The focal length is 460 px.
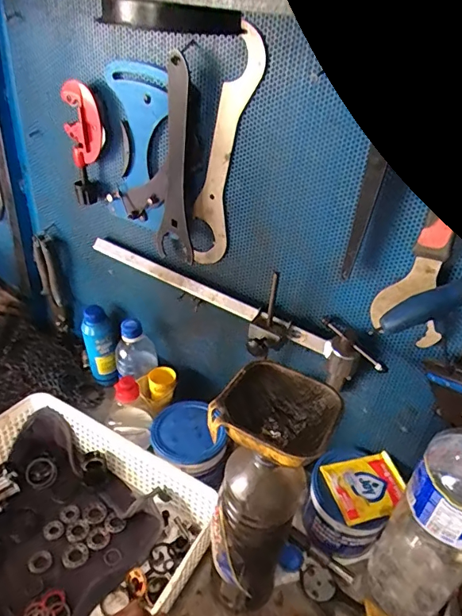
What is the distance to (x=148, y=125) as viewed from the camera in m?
0.541

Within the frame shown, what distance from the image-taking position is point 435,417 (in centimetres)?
53.9

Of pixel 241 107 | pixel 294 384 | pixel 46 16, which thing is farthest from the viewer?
pixel 46 16

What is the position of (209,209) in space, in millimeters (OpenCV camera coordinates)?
(-25, -119, 560)

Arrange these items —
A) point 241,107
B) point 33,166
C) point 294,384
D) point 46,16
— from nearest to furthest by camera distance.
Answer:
point 294,384 < point 241,107 < point 46,16 < point 33,166

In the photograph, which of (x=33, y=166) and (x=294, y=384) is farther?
(x=33, y=166)

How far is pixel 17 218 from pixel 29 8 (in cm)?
32.4

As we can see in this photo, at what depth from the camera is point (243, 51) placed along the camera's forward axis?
1.513ft

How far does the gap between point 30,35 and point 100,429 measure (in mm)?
520

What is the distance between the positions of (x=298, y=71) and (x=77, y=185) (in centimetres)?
32.6

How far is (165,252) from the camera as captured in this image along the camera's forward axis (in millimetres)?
614

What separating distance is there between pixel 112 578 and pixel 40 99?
612 mm

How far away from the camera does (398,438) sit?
592 mm

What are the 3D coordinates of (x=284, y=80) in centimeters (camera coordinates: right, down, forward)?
(5.3, -22.6, 46.0)

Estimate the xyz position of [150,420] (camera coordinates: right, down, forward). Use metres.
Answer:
(-0.112, 0.157, 0.646)

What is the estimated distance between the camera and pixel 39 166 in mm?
697

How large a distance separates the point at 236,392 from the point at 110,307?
361 millimetres

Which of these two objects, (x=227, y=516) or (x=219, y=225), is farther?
(x=219, y=225)

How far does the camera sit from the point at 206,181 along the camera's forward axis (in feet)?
1.784

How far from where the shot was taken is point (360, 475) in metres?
0.580

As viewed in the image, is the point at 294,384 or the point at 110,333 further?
the point at 110,333

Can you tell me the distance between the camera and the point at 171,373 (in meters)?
0.709

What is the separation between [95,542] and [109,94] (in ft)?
1.796
